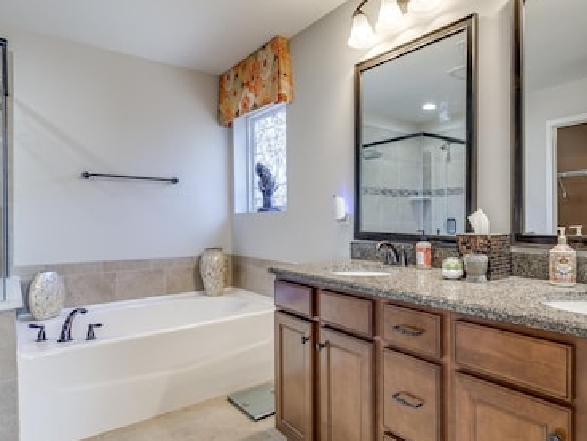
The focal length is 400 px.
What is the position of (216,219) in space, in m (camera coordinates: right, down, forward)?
(-0.66, -0.01, 3.97)

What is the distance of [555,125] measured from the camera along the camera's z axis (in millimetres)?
1362

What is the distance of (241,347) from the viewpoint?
9.37ft

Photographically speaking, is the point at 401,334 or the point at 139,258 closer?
the point at 401,334

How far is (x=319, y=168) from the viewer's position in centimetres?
275

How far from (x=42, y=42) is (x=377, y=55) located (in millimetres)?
2448

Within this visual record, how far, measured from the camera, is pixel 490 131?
1.61 m

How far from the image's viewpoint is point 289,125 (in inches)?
121

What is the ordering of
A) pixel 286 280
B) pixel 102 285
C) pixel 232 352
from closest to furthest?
pixel 286 280
pixel 232 352
pixel 102 285

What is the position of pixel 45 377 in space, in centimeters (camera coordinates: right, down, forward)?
(-119, 78, 233)

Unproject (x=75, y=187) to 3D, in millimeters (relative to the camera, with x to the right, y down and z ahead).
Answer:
(-1556, -248, 3426)

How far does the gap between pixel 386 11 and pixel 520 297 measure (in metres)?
1.60

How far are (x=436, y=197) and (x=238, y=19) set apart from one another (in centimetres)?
185

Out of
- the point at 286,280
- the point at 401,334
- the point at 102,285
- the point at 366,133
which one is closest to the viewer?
the point at 401,334

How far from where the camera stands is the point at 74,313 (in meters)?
3.12

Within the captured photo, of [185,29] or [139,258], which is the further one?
[139,258]

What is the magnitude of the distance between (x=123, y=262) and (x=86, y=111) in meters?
1.19

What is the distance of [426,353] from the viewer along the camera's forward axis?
120 centimetres

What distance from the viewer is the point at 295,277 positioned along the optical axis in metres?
1.84

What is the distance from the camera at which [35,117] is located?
10.8 feet

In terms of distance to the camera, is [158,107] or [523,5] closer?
[523,5]

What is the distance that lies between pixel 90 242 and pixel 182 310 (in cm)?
86

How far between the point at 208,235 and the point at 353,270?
222 centimetres
